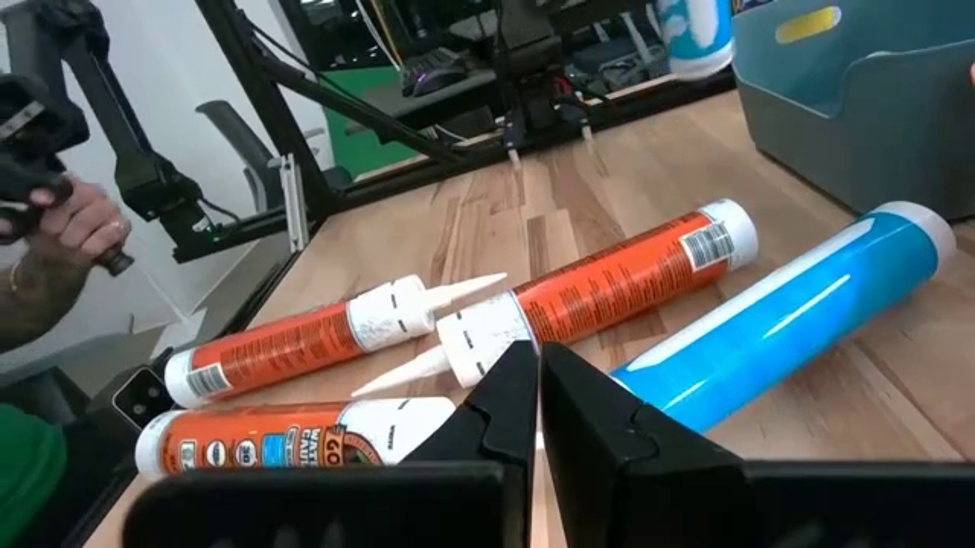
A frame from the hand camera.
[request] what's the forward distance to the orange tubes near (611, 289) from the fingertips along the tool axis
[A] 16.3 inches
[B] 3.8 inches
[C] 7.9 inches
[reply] C
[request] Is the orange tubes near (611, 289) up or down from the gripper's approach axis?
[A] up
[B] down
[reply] B
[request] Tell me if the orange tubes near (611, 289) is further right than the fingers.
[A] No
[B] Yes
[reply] B
